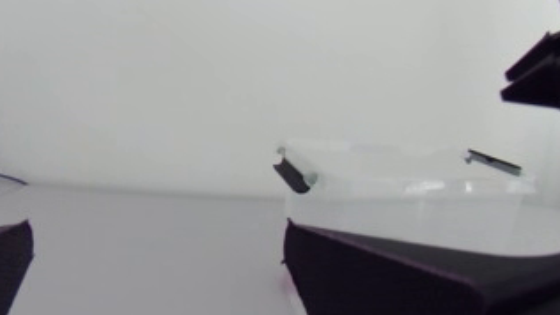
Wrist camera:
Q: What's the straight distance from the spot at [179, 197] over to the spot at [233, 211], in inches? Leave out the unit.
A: 4.7
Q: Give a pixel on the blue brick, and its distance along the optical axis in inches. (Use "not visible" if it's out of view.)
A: not visible
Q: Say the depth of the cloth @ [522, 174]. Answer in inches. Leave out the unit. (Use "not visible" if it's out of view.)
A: not visible
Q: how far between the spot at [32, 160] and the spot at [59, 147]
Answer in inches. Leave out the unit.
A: 2.7
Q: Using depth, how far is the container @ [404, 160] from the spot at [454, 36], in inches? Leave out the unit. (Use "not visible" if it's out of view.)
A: 19.7
